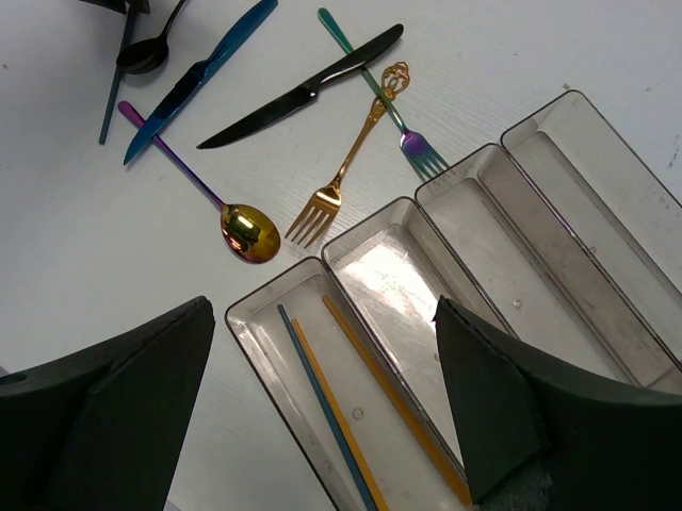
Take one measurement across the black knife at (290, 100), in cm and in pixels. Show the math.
Real size ≈ 20.1 cm
Edge pixels: (214, 147), (401, 34)
Size in pixels = √((401 − 214)² + (147 − 34)²) = 218 px
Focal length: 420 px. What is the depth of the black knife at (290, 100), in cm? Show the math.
Distance = focal length × real size / size in pixels = 420 × 20.1 / 218 = 38.7 cm
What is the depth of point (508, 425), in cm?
8.6
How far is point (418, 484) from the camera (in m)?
0.31
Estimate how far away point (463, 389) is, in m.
0.12
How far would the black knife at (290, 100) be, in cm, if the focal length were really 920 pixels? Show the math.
Distance = focal length × real size / size in pixels = 920 × 20.1 / 218 = 84.8 cm
